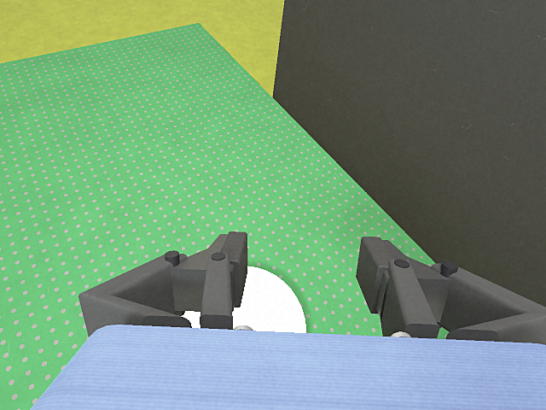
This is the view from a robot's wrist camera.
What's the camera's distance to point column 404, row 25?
0.623 m
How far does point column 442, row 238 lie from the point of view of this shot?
0.786 m
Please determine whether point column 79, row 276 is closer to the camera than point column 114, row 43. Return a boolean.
true
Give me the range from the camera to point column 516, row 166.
0.565 m
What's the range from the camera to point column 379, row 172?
0.871 m
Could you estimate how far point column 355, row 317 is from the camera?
0.396 m
